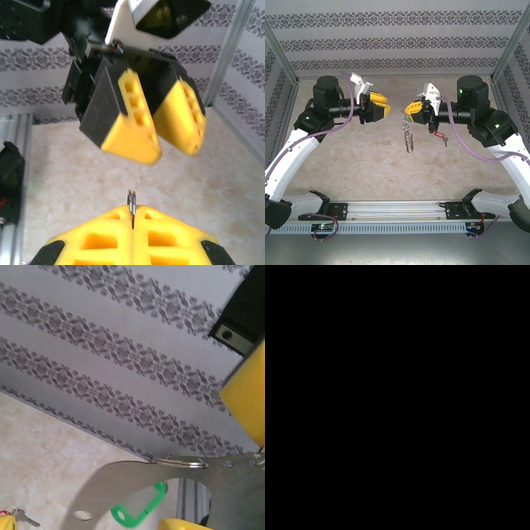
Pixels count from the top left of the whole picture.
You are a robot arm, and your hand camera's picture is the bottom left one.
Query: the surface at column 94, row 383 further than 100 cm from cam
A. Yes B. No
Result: B
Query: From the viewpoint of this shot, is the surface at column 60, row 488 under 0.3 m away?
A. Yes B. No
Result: B
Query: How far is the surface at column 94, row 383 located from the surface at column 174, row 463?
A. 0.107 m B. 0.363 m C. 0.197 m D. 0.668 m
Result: D
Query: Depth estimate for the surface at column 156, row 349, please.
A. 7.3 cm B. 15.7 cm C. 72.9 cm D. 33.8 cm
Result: C
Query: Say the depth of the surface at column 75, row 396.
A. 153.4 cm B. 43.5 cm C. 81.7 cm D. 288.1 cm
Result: C
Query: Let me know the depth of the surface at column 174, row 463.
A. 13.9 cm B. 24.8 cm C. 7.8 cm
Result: A
